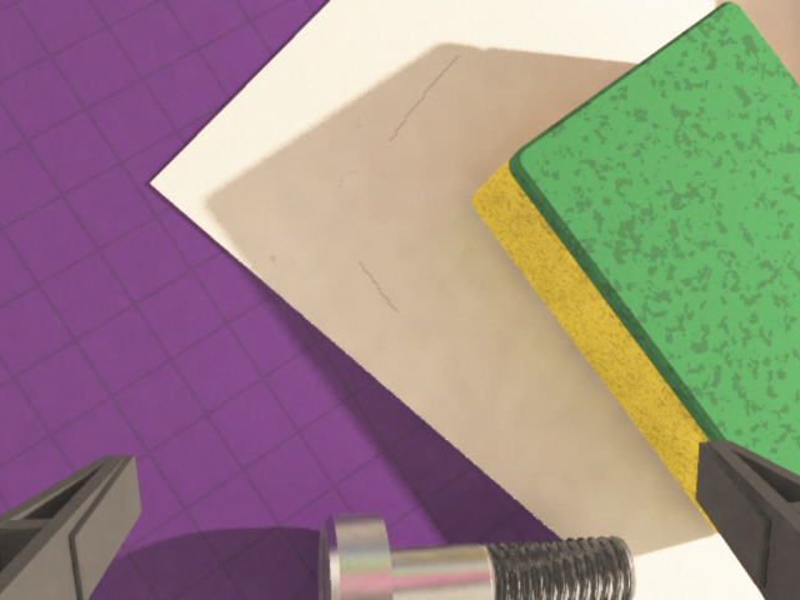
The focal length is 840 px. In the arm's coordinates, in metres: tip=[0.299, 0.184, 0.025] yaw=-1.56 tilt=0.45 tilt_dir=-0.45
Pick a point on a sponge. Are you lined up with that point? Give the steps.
Sponge: at (726, 264)
Going straight down, the gripper lands at: (364, 463)
Gap right in the picture: about 0.074 m
Gap up in the picture: about 0.041 m
Picture right, in the arm's axes = (cos(yaw), sin(yaw)) = (cos(-1.56), sin(-1.56)) = (0.011, -1.000)
Picture up, in the arm's axes = (-sin(yaw), cos(yaw)) = (1.000, 0.011)
Move = gap right * picture right + gap up * picture up = 0.074 * (0.011, -1.000) + 0.041 * (1.000, 0.011) = (0.042, -0.074) m
Goal = tip + move = (0.299, 0.184) + (0.042, -0.074) = (0.341, 0.110) m
Distance to move = sqrt(0.042^2 + (-0.074)^2) = 0.085 m
Lined up (within 0.02 m)? 0.085 >= 0.02, so no
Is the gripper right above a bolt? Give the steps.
Bolt: at (468, 566)
Going straight down, the gripper lands at: (364, 463)
Gap right in the picture: about 0.018 m
Gap up in the picture: about -0.021 m
Picture right, in the arm's axes = (cos(yaw), sin(yaw)) = (cos(-1.56), sin(-1.56)) = (0.011, -1.000)
Picture up, in the arm's axes = (-sin(yaw), cos(yaw)) = (1.000, 0.011)
Move = gap right * picture right + gap up * picture up = 0.018 * (0.011, -1.000) + (-0.021) * (1.000, 0.011) = (-0.021, -0.018) m
Goal = tip + move = (0.299, 0.184) + (-0.021, -0.018) = (0.278, 0.166) m
Distance to move = sqrt((-0.021)^2 + (-0.018)^2) = 0.028 m
Lined up (within 0.02 m)? 0.028 >= 0.02, so no
